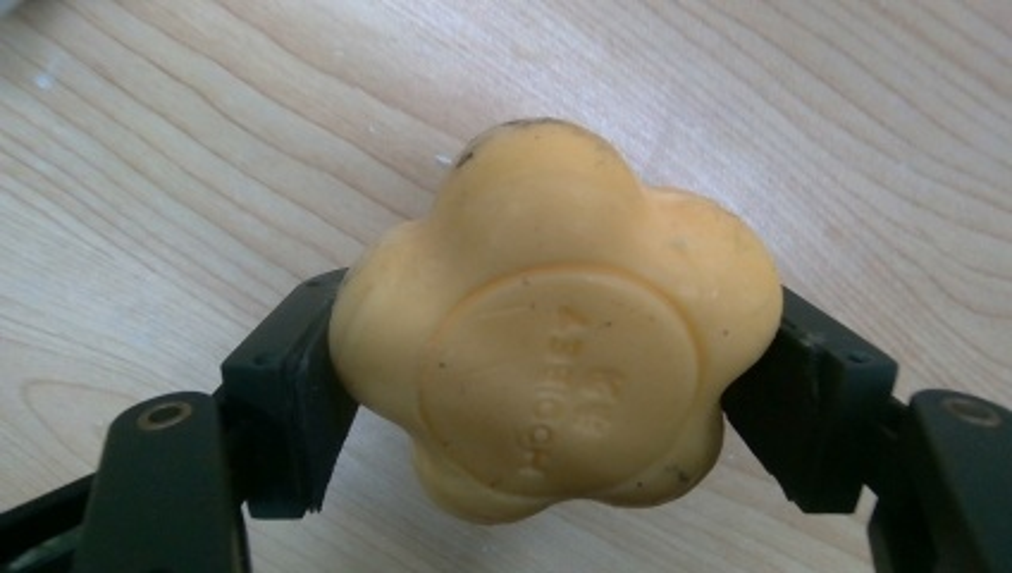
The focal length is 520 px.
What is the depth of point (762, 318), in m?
0.064
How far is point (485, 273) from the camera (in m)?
0.057
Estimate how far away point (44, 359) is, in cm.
13.5
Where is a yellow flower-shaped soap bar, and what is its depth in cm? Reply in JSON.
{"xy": [557, 313], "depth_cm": 5.7}
